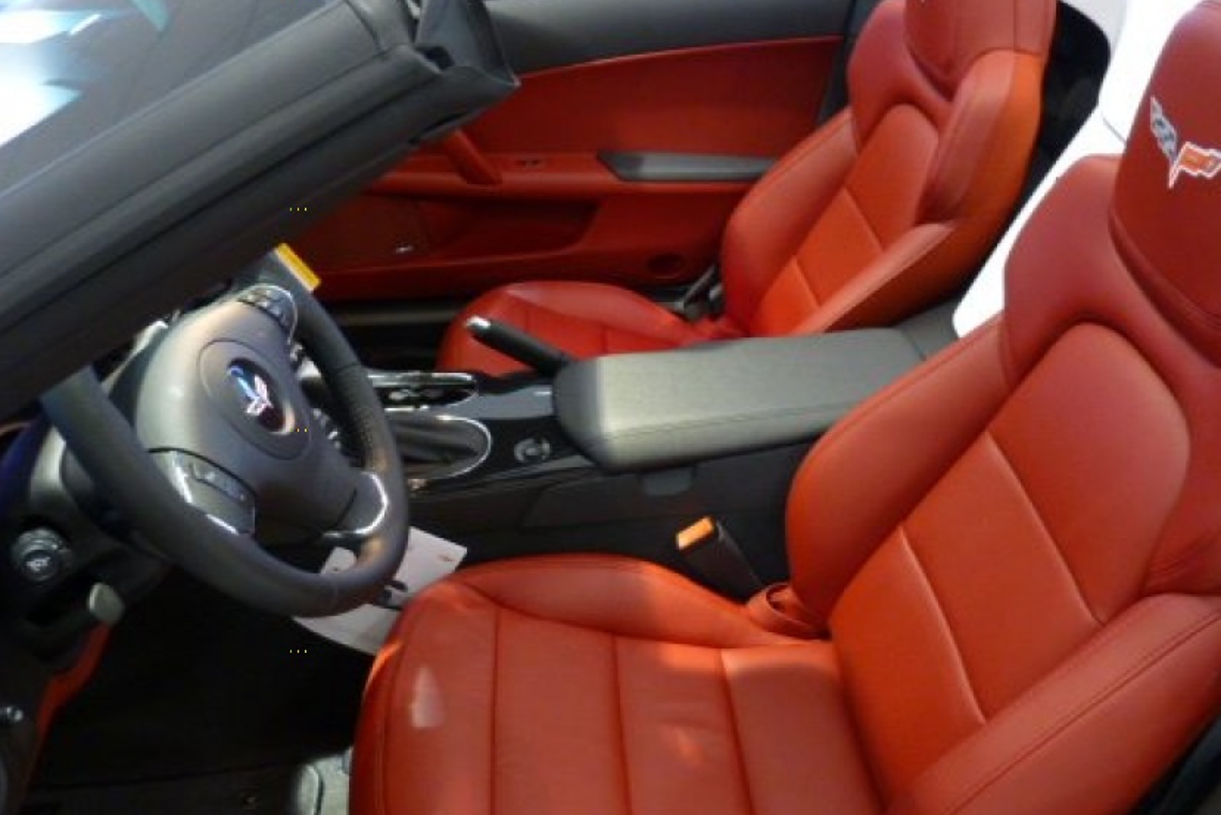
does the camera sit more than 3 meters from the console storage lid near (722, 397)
no

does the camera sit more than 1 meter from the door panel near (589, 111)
yes

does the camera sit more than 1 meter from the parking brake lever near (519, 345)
yes

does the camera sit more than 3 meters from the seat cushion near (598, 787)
no

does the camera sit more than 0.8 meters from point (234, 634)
yes

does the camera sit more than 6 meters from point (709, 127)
no

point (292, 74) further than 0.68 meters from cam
yes

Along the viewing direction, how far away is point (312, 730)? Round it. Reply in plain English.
That's 1.8 meters.

